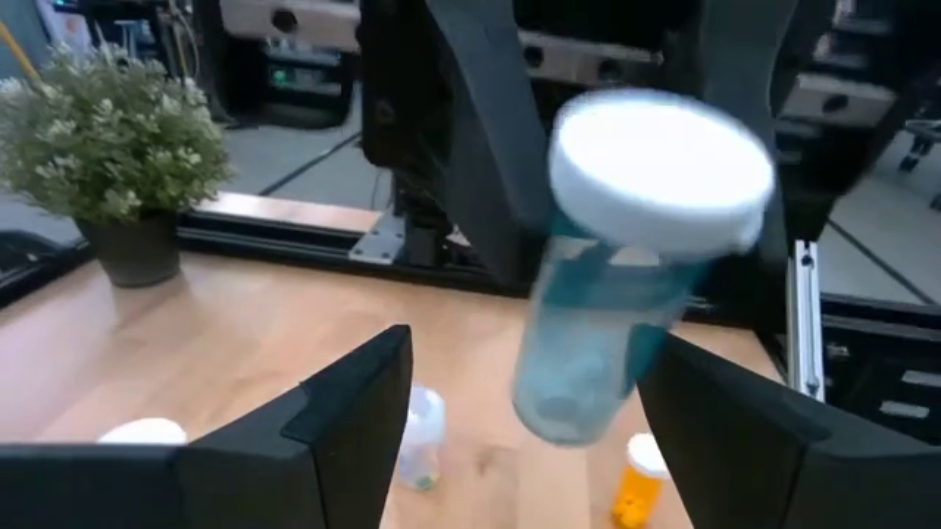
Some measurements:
If this photo were turned upside down, which would then appear higher in it: the white cap near (662,168) or the orange bottle near (644,475)? -> the orange bottle
If a sensor reports each object's distance from the lens in meters, which reading would be lower, the white cap near (662,168) or the orange bottle near (644,475)? -> the white cap
To make 'the orange bottle near (644,475) is ___ the camera than the white cap near (662,168)' true, which would you put in the blank, closer to or farther from? -> farther from
Suppose a camera move to centre the orange bottle near (644,475) is too small. Which side of centre will the orange bottle near (644,475) still be on, left or right? -> right
